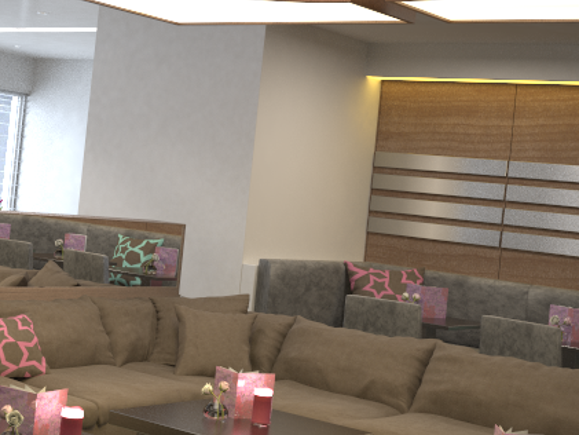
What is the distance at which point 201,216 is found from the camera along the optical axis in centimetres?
678

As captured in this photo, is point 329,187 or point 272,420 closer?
point 272,420

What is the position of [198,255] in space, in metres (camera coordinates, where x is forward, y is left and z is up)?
(6.78, 0.51, -0.21)

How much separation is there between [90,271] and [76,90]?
8.24 metres

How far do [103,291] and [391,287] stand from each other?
1986 mm

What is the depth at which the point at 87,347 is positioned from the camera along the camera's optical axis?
5.11 m

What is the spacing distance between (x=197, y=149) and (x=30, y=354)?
2339mm

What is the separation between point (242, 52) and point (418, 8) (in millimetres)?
2457

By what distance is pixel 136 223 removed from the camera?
586 centimetres

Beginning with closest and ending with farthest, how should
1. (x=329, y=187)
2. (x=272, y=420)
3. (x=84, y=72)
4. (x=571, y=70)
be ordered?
(x=272, y=420) < (x=571, y=70) < (x=329, y=187) < (x=84, y=72)

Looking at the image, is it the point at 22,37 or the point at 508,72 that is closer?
the point at 508,72

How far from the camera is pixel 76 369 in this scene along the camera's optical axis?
5.01m

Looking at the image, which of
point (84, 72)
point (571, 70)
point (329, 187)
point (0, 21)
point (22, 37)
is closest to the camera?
point (571, 70)

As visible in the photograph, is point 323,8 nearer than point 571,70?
Yes

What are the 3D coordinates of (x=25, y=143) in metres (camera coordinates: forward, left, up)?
(13.96, 3.08, 0.85)

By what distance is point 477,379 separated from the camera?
488 centimetres

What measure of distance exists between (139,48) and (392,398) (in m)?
2.94

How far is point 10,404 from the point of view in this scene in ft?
11.4

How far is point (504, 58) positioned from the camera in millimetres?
7025

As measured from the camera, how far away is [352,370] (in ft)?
17.0

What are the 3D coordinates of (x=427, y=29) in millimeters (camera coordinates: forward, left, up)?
(6706, -743, 1023)

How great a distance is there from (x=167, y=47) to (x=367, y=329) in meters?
2.12

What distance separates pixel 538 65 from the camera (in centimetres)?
691
